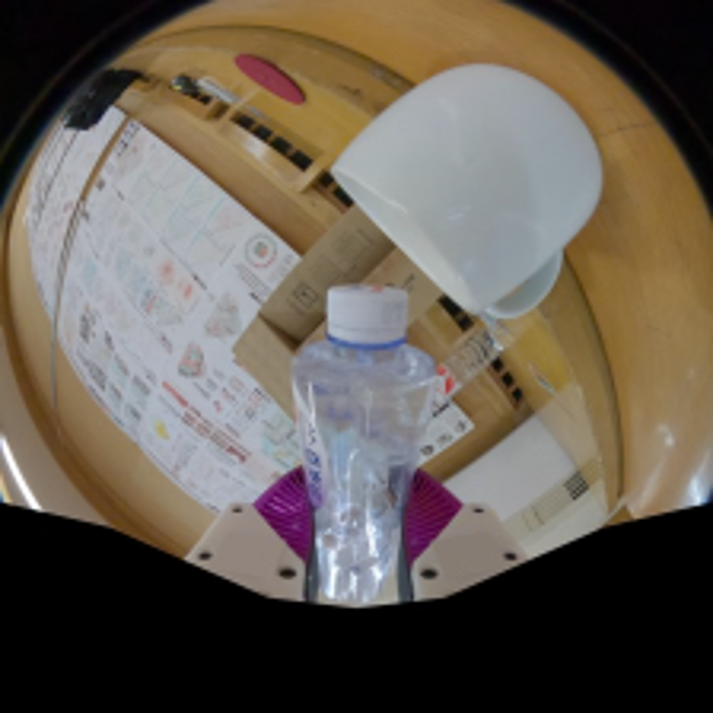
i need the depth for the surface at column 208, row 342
727 millimeters
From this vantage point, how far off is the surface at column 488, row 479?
703 millimeters
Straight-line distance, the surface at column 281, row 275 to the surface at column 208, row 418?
565 millimeters
